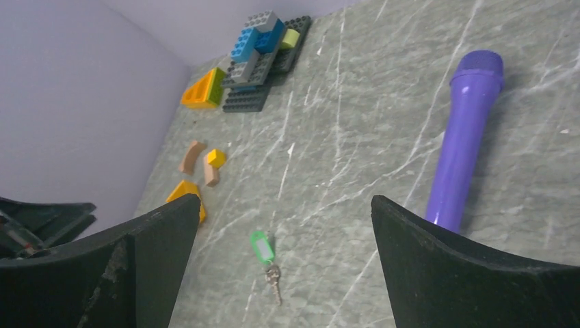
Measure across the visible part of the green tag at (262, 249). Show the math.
True size ~ 4.7 cm
Opposite edges: (255, 231), (268, 262)
Apparent size = sqrt((268 - 255)**2 + (262 - 231)**2) = 34 px
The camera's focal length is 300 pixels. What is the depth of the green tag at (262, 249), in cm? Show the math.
Depth = focal length * true size / apparent size = 300 * 4.7 / 34 = 41.5 cm
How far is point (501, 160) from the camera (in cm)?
29.1
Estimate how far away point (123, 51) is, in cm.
79.4
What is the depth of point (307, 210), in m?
0.419
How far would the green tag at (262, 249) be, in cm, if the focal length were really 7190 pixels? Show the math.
Depth = focal length * true size / apparent size = 7190 * 4.7 / 34 = 993.9 cm
